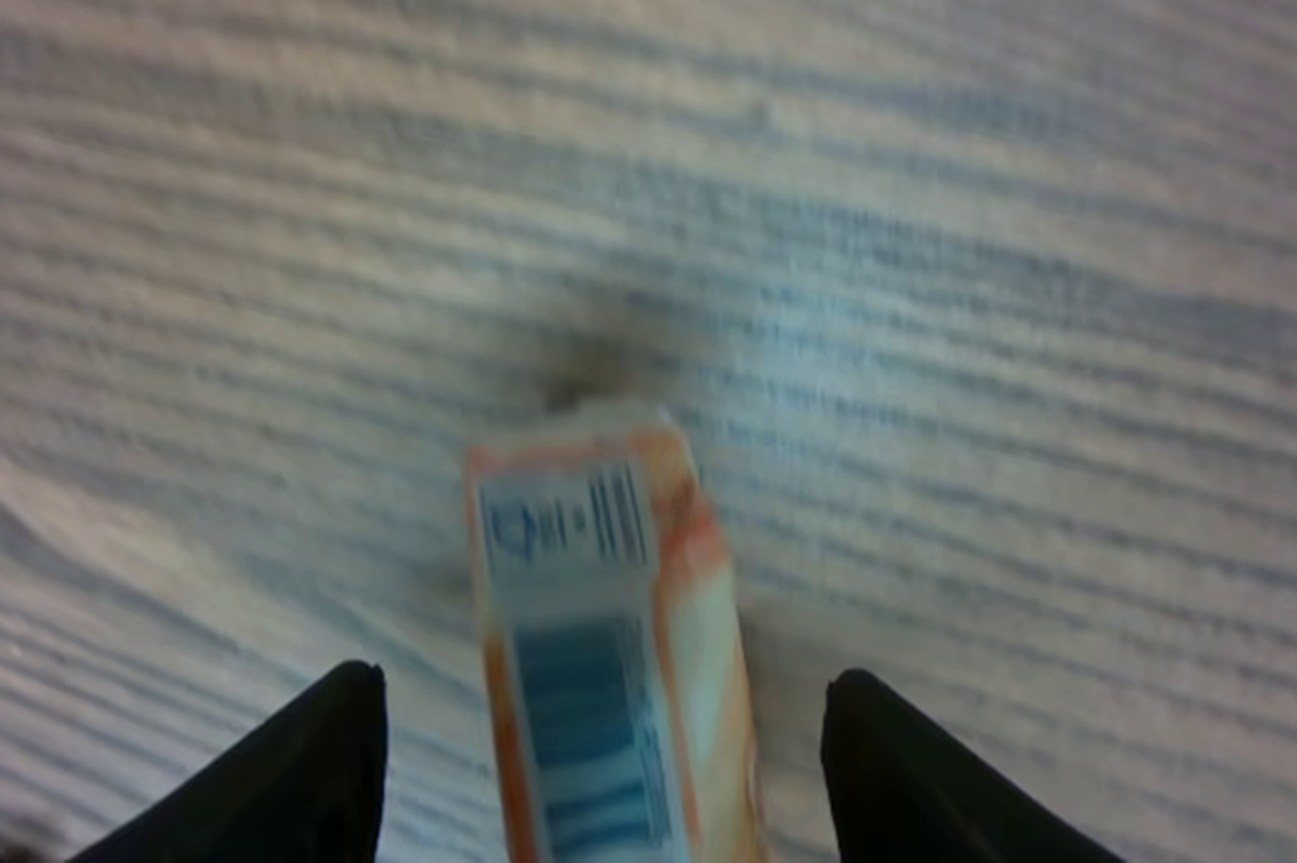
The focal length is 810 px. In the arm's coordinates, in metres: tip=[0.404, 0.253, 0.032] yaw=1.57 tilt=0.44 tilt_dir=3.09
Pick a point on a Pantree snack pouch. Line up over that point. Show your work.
Pantree snack pouch: at (601, 554)
Where the gripper would land: (611, 708)
Gap right in the picture: about -0.002 m
Gap up in the picture: about 0.021 m
Picture right, in the arm's axes = (cos(yaw), sin(yaw)) = (cos(1.57), sin(1.57)) = (0.001, 1.000)
Picture up, in the arm's axes = (-sin(yaw), cos(yaw)) = (-1.000, 0.001)
Move = gap right * picture right + gap up * picture up = -0.002 * (0.001, 1.000) + 0.021 * (-1.000, 0.001) = (-0.021, -0.002) m
Goal = tip + move = (0.404, 0.253) + (-0.021, -0.002) = (0.383, 0.251) m
Distance to move = sqrt((-0.021)^2 + (-0.002)^2) = 0.021 m
Lined up to begin with (within 0.02 m)? 0.021 >= 0.02, so no
